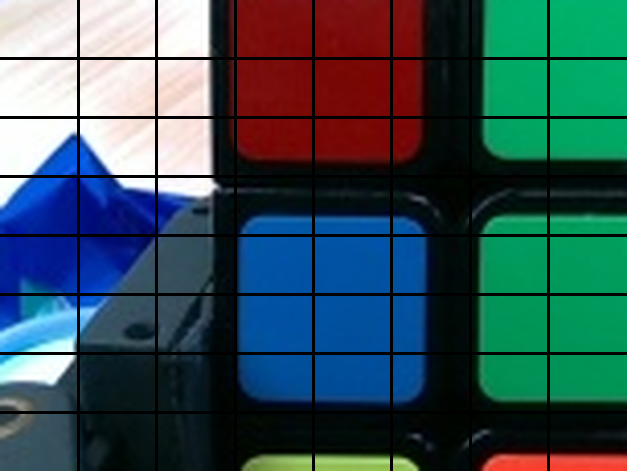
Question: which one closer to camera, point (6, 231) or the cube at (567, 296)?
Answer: The cube at (567, 296).

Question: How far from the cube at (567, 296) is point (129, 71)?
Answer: Approx. 34.9 centimeters.

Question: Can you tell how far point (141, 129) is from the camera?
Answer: Approx. 36.0 centimeters.

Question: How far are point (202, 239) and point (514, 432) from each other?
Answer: Approx. 3.8 centimeters.

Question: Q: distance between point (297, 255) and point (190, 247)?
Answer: Approx. 1.7 centimeters.

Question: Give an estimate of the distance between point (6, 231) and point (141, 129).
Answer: Approx. 10.4 centimeters.

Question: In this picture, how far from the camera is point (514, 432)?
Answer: Approx. 7.8 centimeters.

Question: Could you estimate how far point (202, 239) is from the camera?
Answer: Approx. 9.6 centimeters.

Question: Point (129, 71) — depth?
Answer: Approx. 40.0 centimeters.

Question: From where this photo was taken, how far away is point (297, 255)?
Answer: Approx. 8.0 centimeters.

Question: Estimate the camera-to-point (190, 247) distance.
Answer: Approx. 9.4 centimeters.

